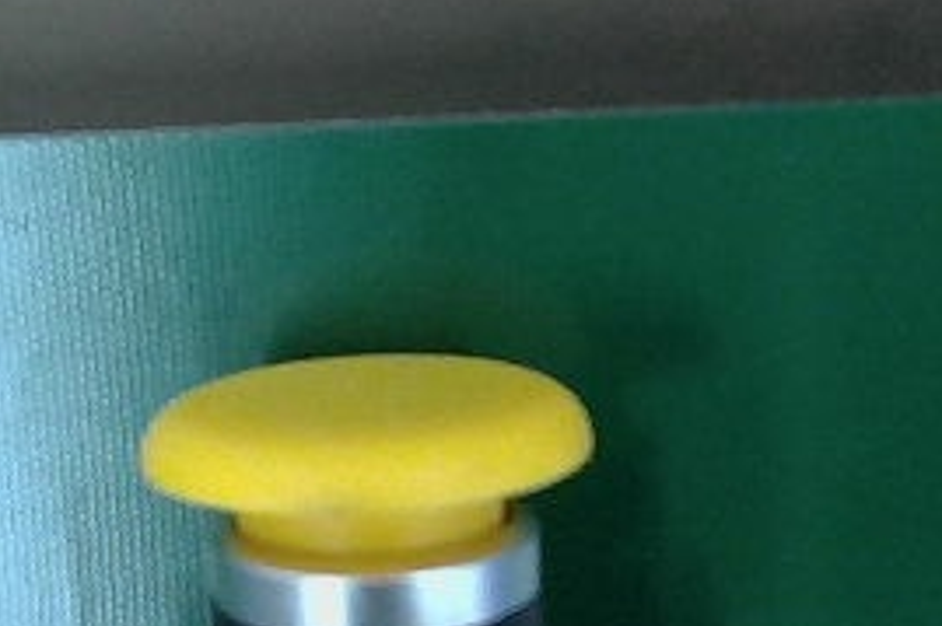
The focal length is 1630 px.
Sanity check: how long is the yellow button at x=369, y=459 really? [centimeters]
3.9

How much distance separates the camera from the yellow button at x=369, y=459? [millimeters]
137

